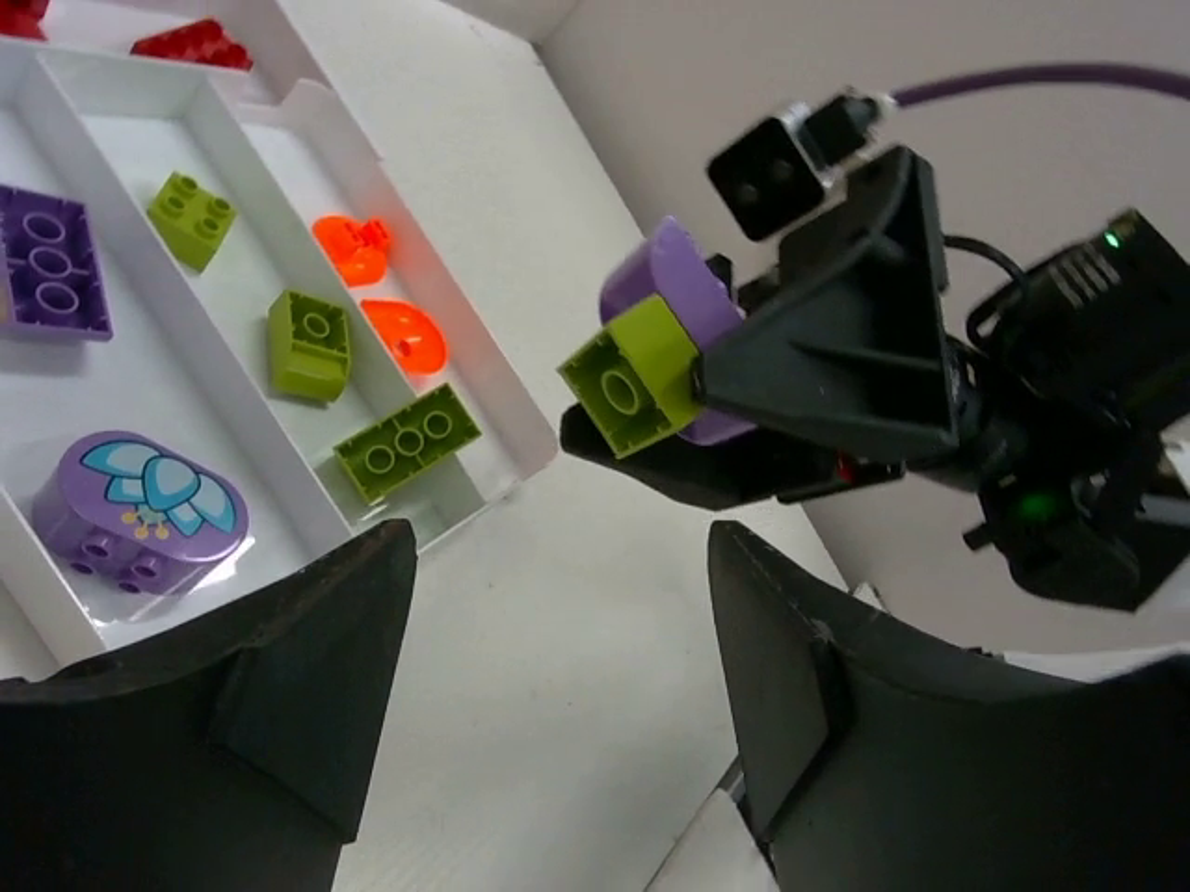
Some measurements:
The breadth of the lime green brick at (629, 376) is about 3.6 centimeters.
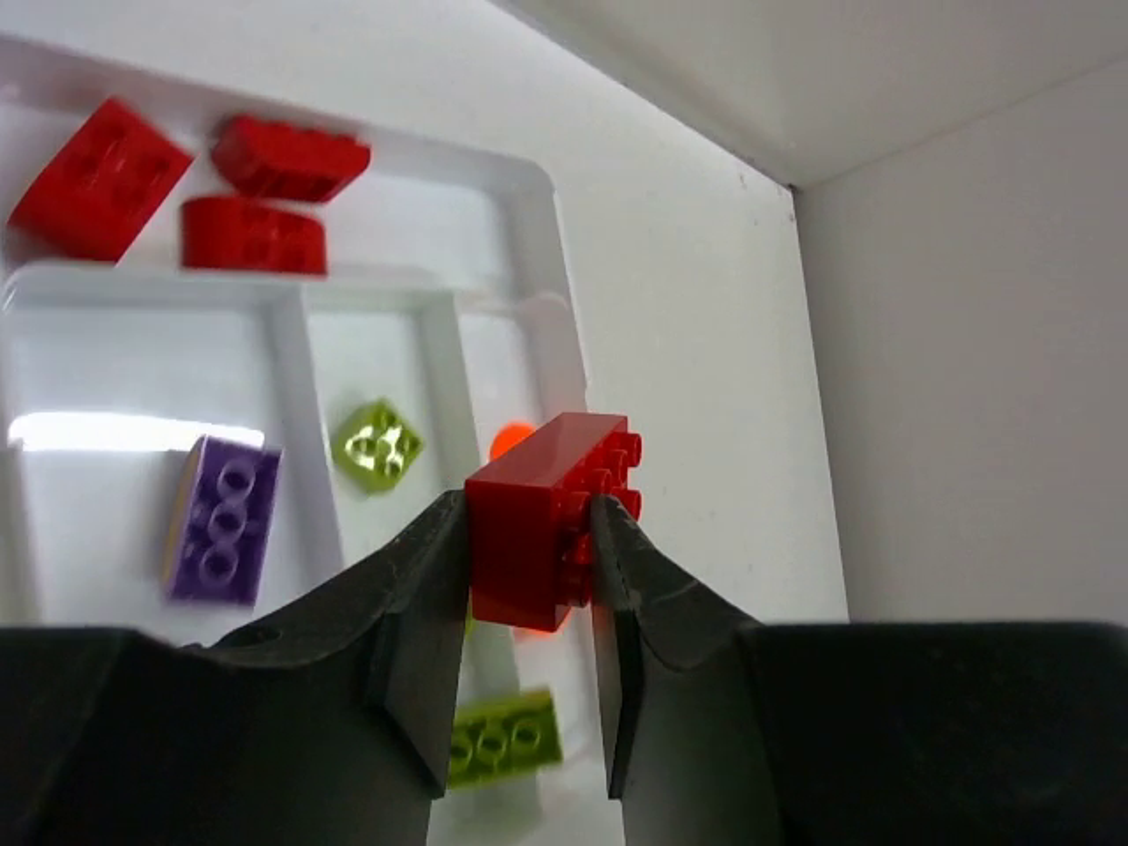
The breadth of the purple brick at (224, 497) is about 3.3 centimeters.
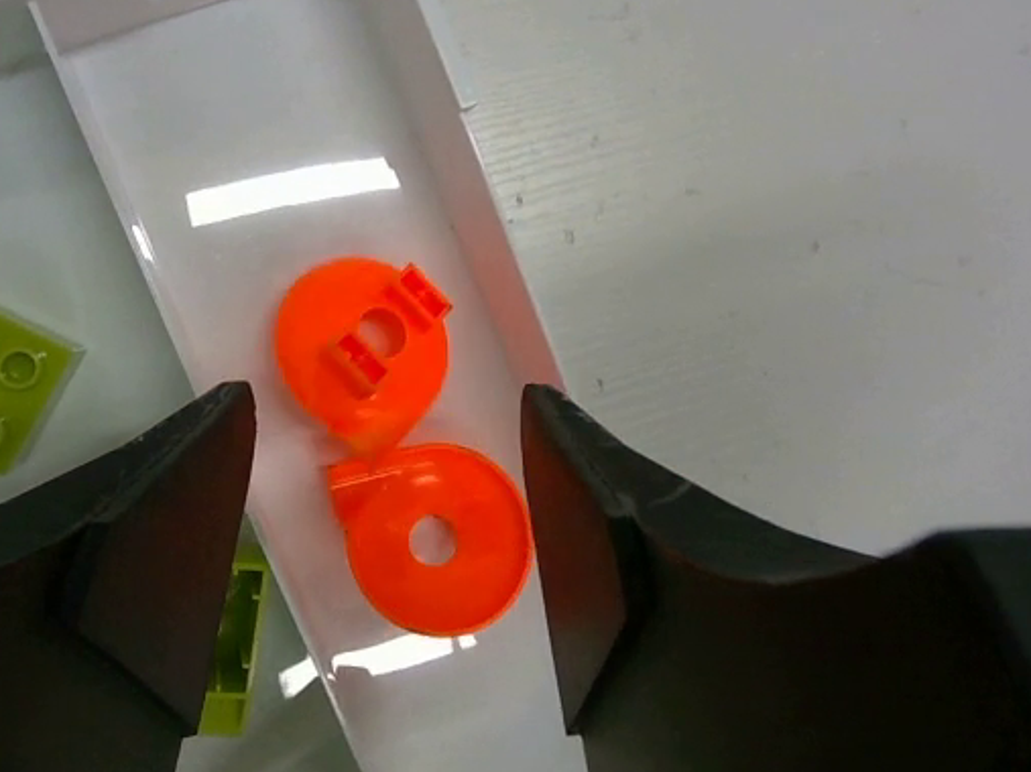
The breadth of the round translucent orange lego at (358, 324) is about 4.5 centimeters.
